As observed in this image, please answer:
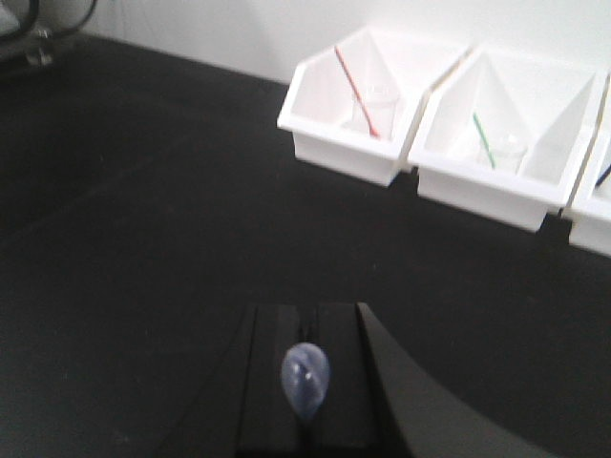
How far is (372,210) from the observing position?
51.5cm

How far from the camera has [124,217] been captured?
0.493 m

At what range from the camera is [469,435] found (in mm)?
66

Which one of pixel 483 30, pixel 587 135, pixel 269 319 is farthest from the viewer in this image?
pixel 483 30

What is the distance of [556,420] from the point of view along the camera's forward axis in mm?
327

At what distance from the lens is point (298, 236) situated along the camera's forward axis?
18.73 inches

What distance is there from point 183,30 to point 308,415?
2.903 feet

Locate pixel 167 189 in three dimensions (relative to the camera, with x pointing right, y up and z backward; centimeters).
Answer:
(-15.8, 2.7, -53.7)

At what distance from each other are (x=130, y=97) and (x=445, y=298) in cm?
57.0

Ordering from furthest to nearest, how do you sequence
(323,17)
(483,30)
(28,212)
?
1. (323,17)
2. (483,30)
3. (28,212)

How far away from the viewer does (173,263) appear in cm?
43.8

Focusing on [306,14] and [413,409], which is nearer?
[413,409]

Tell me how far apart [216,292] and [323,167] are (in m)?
0.236

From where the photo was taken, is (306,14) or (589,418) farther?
(306,14)

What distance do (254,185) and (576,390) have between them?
36.4 centimetres

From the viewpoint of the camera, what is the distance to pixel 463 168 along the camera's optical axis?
473 millimetres

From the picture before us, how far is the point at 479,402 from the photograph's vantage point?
1.101 ft

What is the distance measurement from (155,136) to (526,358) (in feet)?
1.666

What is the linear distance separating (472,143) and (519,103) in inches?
3.35

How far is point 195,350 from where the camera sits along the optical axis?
0.362 metres

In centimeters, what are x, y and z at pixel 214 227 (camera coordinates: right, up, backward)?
(-9.5, -1.4, -48.3)

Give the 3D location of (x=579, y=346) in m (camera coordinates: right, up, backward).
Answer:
(0.216, -0.106, -0.377)

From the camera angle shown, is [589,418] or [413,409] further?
[589,418]
